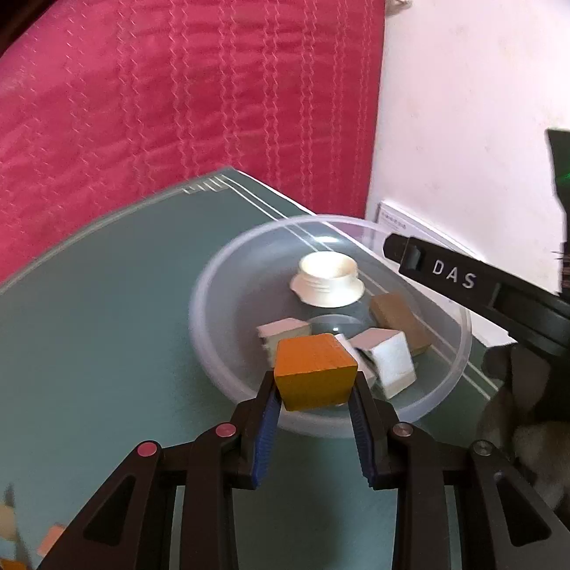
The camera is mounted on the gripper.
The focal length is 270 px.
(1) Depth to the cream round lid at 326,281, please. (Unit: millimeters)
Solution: That's 220 millimeters.
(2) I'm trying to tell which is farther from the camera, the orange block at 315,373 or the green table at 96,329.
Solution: Farther: the green table
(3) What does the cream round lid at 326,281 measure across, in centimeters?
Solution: Probably around 6 centimeters.
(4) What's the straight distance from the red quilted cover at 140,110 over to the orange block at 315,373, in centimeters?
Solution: About 54 centimeters.
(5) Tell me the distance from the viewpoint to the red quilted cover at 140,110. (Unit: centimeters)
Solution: About 31 centimeters from the camera.
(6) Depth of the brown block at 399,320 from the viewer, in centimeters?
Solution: The brown block at 399,320 sits about 21 centimeters away.
